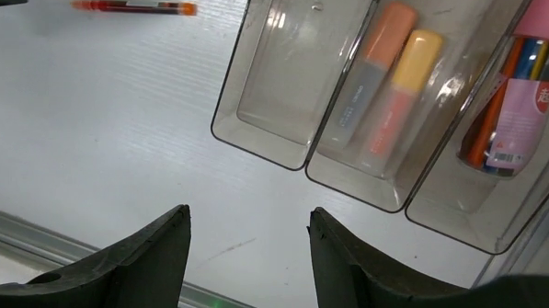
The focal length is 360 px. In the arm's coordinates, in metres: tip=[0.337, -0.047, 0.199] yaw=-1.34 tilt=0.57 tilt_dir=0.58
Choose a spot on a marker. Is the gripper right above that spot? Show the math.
Marker: at (396, 22)
Going straight down, the gripper lands at: (302, 120)
Error right in the image ≈ 0.068 m
Error up in the image ≈ 0.081 m
Image right, in the arm's axes = (cos(yaw), sin(yaw)) = (cos(-1.34), sin(-1.34)) = (0.229, -0.973)
Image up, in the arm's axes = (-sin(yaw), cos(yaw)) = (0.973, 0.229)
Move = error right × image right + error up × image up = 0.068 × (0.229, -0.973) + 0.081 × (0.973, 0.229) = (0.094, -0.048) m
Goal = tip + move = (0.337, -0.047) + (0.094, -0.048) = (0.431, -0.095) m
Distance to move = √(0.094² + (-0.048)²) = 0.106 m
Lined up (within 0.02 m)? 0.106 ≥ 0.02, so no
